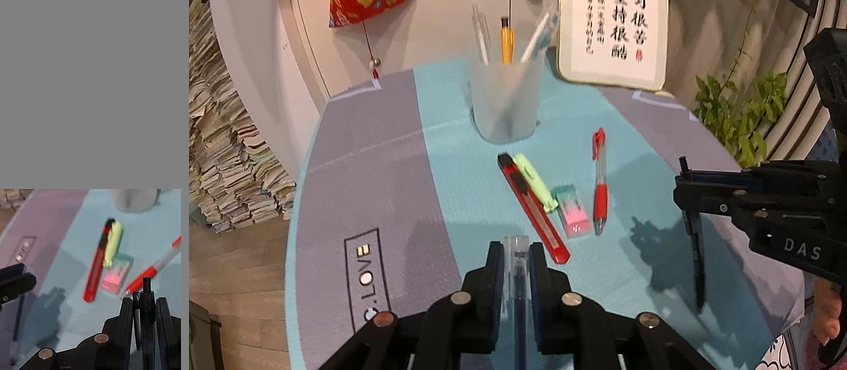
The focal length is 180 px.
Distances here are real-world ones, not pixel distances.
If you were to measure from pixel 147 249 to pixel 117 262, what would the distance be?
4.2 cm

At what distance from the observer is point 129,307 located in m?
0.111

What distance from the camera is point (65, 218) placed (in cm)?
30.2

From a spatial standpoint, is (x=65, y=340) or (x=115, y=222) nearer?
(x=65, y=340)

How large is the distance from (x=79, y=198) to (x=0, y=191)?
143.4cm

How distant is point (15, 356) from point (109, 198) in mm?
283

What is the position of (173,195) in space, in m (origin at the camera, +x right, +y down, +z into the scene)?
(0.122, -0.127, 0.237)

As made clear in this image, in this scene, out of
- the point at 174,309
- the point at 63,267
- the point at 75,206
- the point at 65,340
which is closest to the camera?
the point at 174,309

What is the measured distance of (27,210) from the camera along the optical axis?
368 mm

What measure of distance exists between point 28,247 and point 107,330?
0.256m

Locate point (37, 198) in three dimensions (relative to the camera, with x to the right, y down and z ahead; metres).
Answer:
(-0.132, -0.174, 0.379)

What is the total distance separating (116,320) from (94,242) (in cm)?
16.9

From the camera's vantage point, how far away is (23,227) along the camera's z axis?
342mm

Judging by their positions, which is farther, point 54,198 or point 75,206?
point 54,198

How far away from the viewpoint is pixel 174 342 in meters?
0.073

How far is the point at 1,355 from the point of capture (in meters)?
0.233

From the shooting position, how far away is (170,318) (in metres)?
0.090

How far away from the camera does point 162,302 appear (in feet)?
0.347

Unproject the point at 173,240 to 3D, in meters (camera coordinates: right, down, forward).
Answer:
(0.101, -0.047, 0.205)

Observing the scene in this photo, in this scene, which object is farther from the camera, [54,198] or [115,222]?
[54,198]

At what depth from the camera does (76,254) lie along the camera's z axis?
25.6 centimetres

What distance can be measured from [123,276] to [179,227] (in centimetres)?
10.0

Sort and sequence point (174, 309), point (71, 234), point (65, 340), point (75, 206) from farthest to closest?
1. point (75, 206)
2. point (71, 234)
3. point (65, 340)
4. point (174, 309)
